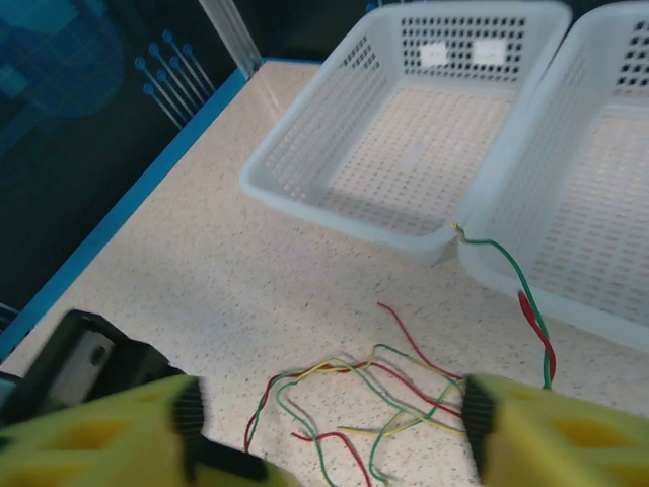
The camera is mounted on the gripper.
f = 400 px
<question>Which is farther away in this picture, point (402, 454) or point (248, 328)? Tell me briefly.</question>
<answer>Depth comparison of point (402, 454) and point (248, 328): the farther is point (248, 328).</answer>
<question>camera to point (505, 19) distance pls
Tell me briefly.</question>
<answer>In camera coordinates, point (505, 19) has a depth of 467 millimetres.</answer>
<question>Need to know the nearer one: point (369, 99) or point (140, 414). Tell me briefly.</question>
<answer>Of point (140, 414) and point (369, 99), the one nearer the lens is point (140, 414).</answer>
